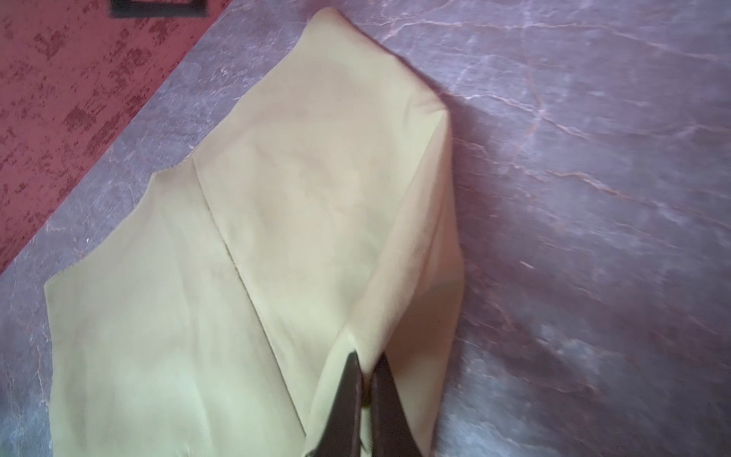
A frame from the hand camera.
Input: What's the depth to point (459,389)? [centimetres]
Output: 13.6 centimetres
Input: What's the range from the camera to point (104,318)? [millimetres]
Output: 265 millimetres
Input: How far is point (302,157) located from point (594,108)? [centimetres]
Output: 21.2 centimetres
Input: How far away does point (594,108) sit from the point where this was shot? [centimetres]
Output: 15.9 centimetres
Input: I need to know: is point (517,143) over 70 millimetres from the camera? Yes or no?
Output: yes
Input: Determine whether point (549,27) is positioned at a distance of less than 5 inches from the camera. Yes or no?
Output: no
